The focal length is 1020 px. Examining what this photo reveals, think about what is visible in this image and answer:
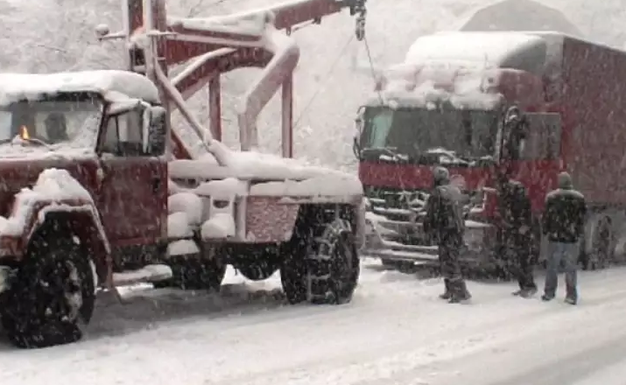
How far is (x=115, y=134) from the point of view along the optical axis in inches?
378

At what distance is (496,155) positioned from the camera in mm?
15801

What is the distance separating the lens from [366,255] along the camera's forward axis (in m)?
16.6

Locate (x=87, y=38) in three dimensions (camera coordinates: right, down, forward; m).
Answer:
(-5.93, -4.05, 26.77)

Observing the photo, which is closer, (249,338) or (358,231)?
(249,338)

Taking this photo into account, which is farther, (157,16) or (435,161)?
(435,161)

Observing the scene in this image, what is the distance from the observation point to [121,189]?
9.52 metres

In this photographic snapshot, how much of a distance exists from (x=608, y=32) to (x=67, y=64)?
136 feet

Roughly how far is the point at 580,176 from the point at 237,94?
1398 cm

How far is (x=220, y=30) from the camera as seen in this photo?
39.7ft

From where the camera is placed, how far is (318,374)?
7968 millimetres

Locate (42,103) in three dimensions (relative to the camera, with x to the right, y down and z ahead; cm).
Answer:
(-256, -84, 961)

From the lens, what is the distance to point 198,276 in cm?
1332

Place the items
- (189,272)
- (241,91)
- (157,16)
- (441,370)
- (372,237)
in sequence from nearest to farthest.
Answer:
1. (441,370)
2. (157,16)
3. (189,272)
4. (372,237)
5. (241,91)

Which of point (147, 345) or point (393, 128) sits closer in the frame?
point (147, 345)

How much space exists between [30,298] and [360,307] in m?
4.71

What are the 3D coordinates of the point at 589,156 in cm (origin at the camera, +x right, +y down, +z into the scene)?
(477, -63, 1745)

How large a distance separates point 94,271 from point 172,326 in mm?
1437

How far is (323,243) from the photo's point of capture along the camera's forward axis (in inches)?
476

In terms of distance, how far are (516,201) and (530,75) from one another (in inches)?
112

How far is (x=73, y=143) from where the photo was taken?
30.6ft

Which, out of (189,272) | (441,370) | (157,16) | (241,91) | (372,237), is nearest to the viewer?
(441,370)

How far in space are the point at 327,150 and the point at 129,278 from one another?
121 ft
